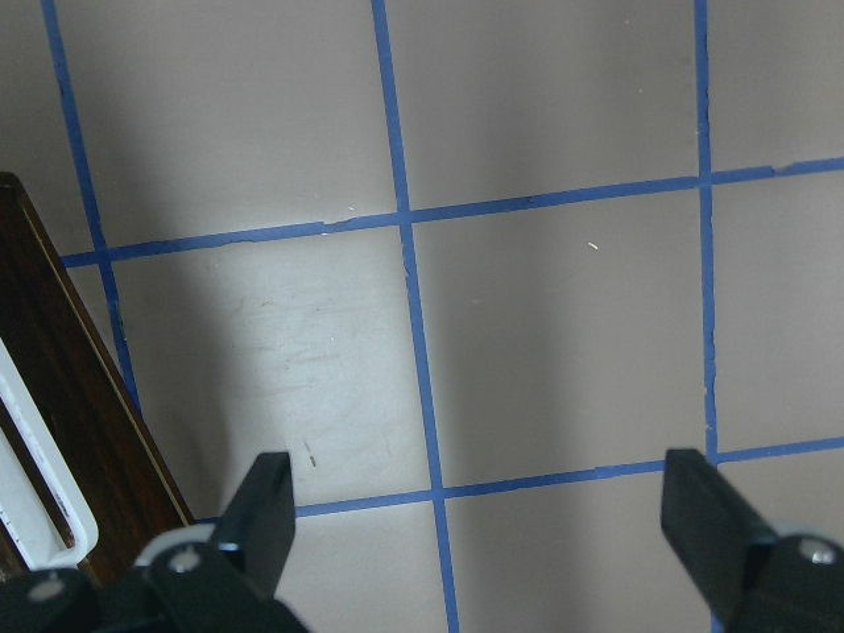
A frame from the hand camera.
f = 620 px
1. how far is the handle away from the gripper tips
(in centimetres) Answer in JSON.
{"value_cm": 30.3}
